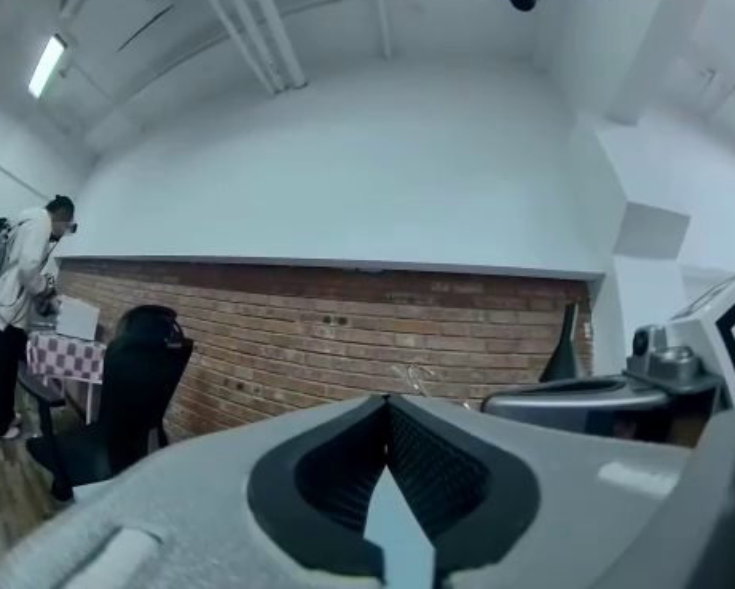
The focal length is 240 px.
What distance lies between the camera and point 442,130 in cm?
102.6

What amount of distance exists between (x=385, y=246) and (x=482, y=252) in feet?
1.23

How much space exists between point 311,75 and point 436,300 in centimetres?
191.6

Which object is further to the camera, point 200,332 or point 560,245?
point 200,332

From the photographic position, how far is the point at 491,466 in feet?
0.17

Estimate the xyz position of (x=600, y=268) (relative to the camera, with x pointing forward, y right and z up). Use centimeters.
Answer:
(70.7, 92.3, 9.0)

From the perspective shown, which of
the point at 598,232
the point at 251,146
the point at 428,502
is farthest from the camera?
the point at 251,146

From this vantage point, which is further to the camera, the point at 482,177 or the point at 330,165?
the point at 330,165

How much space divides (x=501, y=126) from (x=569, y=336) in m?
1.07

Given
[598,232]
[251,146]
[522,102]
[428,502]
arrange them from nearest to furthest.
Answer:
[428,502] < [598,232] < [522,102] < [251,146]

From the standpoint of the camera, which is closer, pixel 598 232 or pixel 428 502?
pixel 428 502

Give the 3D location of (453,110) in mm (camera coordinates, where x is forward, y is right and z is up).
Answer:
(1050, 453, 1000)

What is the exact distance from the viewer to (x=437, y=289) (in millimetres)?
975

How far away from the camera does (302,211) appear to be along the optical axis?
105.9 centimetres

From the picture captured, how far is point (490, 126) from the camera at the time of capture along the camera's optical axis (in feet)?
3.20

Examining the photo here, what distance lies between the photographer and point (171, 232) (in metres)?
1.27

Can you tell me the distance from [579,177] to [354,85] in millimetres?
1464

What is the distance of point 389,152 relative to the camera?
104.9 centimetres

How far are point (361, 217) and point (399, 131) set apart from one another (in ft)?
1.82

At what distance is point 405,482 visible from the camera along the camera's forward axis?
3.43 inches

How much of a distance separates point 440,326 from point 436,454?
910 mm

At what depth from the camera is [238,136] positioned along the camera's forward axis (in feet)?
4.53

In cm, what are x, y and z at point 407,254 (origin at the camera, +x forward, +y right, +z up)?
(89.5, 15.1, 15.2)
